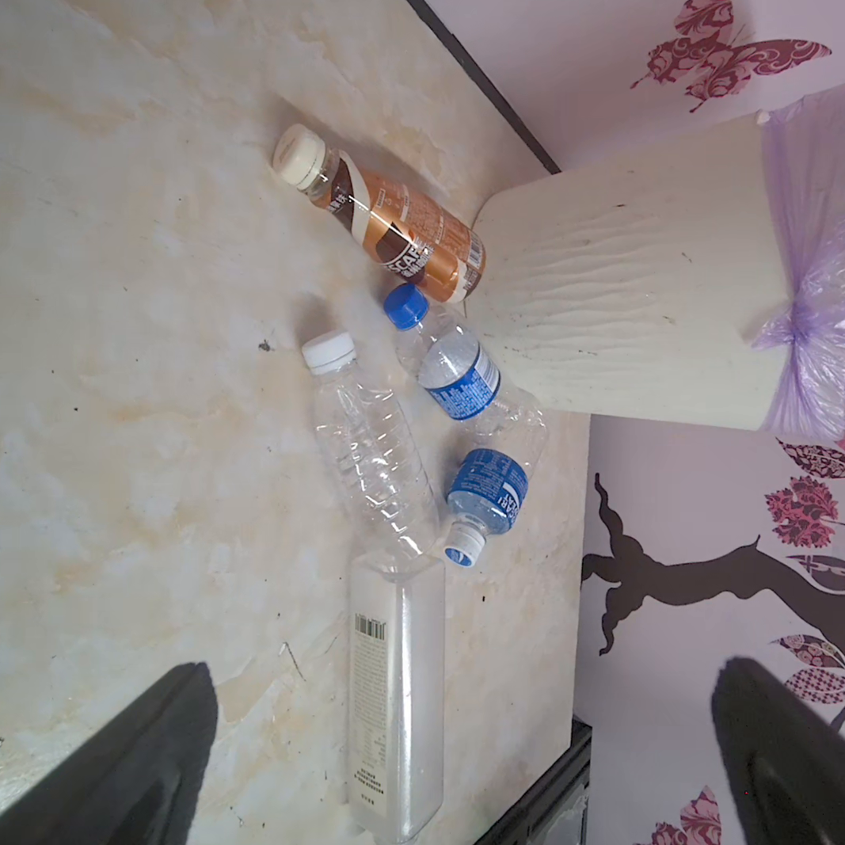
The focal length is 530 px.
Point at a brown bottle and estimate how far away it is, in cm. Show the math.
Position in the image: (417, 241)
Edges: (277, 147), (478, 280)
Span in the image = √((478 - 277)² + (280 - 147)²) = 241 px
Actual span ≈ 16.2 cm
Depth = focal length × actual span / span in the image = 530 × 16.2 / 241 = 35.6 cm
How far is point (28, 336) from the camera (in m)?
0.229
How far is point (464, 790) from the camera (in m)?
0.520
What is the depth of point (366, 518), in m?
0.403
